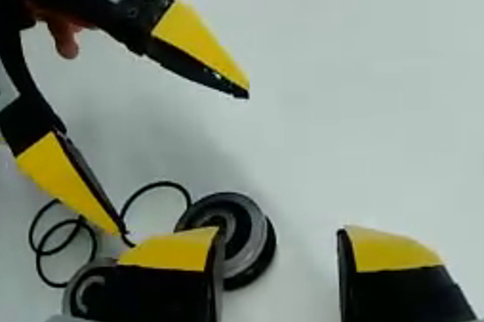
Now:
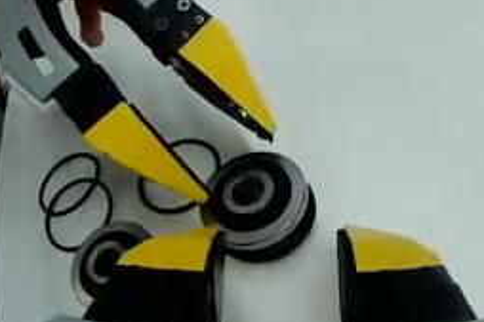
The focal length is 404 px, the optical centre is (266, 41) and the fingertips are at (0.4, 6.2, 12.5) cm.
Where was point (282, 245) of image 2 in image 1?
[247, 274]
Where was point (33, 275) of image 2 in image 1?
[26, 307]
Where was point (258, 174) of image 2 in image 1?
[222, 213]
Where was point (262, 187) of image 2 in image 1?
[225, 224]
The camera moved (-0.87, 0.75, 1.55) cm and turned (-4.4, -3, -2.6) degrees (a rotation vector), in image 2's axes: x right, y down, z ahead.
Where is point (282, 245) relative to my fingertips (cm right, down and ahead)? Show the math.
Same point in image 1: (247, 274)
Lens distortion: too large to triangulate
Estimated depth: about 12.8 cm
Right of the camera: about 0.6 cm
Down from the camera: about 7.1 cm
From the fingertips = (right, down, depth) - fingertips = (0.6, 7.1, 12.8) - (0.4, 6.2, 12.5) = (0.2, 0.9, 0.3) cm
Between the fingers? yes
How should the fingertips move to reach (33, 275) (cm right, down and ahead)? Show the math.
Same point in image 1: (26, 307)
Lens distortion: too large to triangulate
Estimated depth: about 14.7 cm
Right of the camera: about -11.3 cm
Down from the camera: about 11.4 cm
From the fingertips = (right, down, depth) - fingertips = (-11.3, 11.4, 14.7) - (0.4, 6.2, 12.5) = (-11.7, 5.2, 2.2) cm
Between the fingers? no
